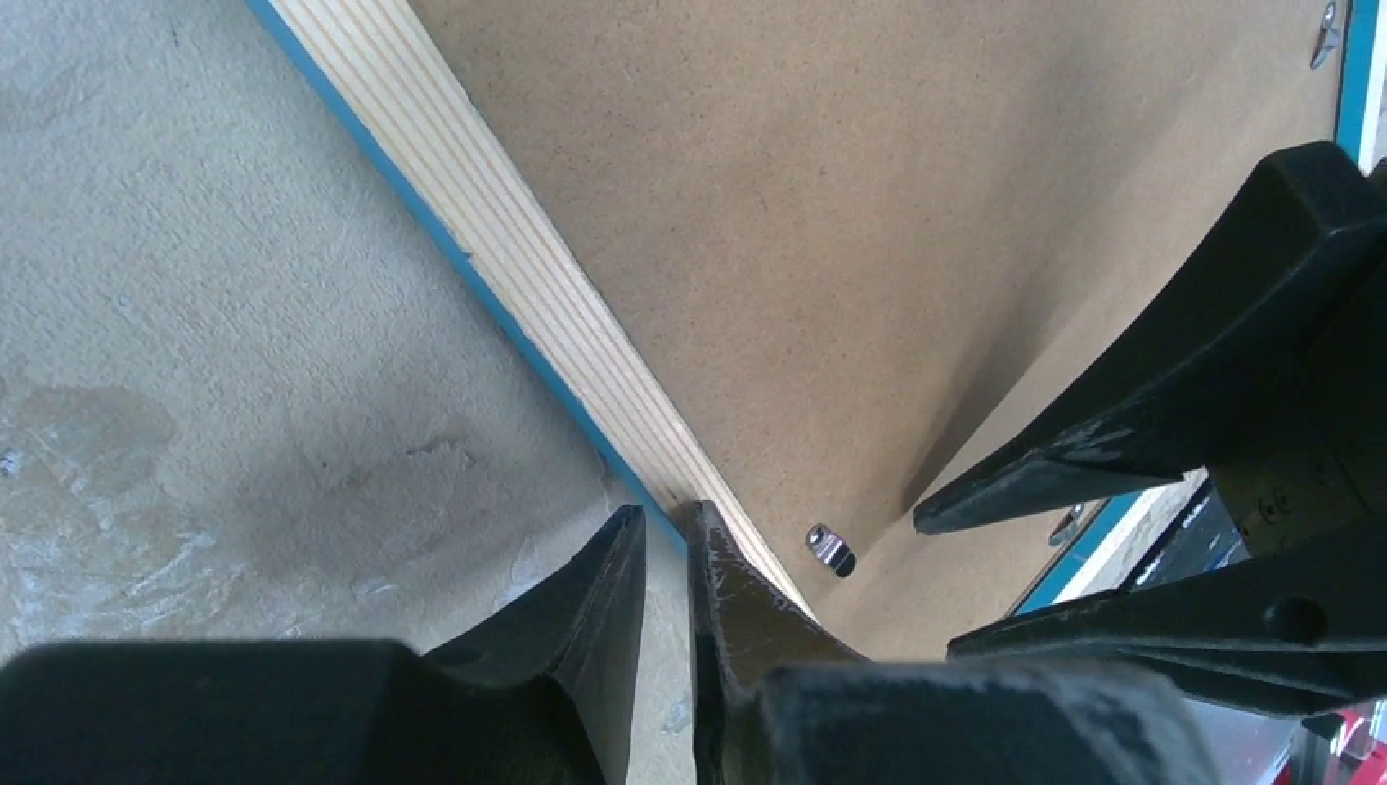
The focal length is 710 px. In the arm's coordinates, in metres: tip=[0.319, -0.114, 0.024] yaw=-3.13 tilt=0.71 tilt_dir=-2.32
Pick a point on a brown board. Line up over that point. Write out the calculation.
Brown board: pixel (879, 195)
Going straight down, the gripper lands at: (631, 485)
Error right in the picture ≈ 0.060 m
Error up in the picture ≈ 0.063 m
Picture right, in the arm's axes = (cos(yaw), sin(yaw)) = (cos(-3.13), sin(-3.13)) = (-1.000, -0.012)
Picture up, in the arm's axes = (-sin(yaw), cos(yaw)) = (0.012, -1.000)
Move = error right × picture right + error up × picture up = 0.060 × (-1.000, -0.012) + 0.063 × (0.012, -1.000) = (-0.059, -0.064) m
New position = tip + move = (0.319, -0.114) + (-0.059, -0.064) = (0.260, -0.178) m
Length of the move = √((-0.059)² + (-0.064)²) = 0.087 m
Lined up already (within 0.02 m)? 0.087 ≥ 0.02, so no
